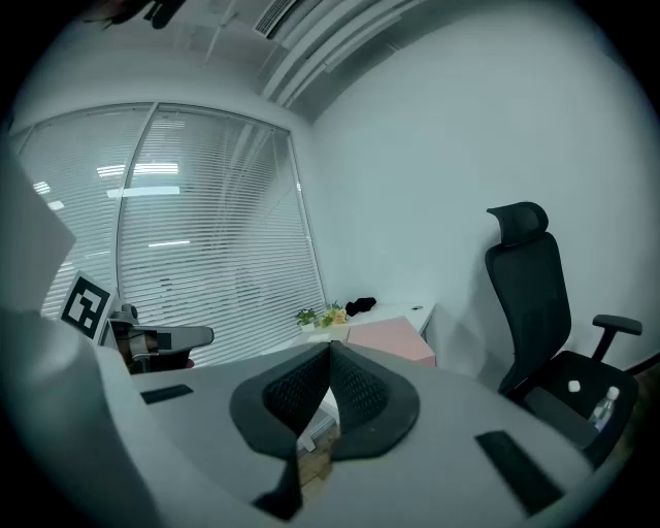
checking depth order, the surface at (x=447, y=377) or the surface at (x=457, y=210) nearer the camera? The surface at (x=447, y=377).
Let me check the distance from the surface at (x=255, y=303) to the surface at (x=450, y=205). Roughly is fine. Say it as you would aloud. One hundred sixteen centimetres.
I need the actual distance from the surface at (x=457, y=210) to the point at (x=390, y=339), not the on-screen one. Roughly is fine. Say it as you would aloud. Seventy-four centimetres.
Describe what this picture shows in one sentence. A fisheye view of an office with a black mesh chair against a pale wall, a window with horizontal blinds, and a white desk with small plants and a flat pink surface on it, with dark gripper jaws in the foreground.
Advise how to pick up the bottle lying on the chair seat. Grip it gently around its body.
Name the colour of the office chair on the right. Black.
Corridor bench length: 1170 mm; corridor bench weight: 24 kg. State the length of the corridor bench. 1170 mm.
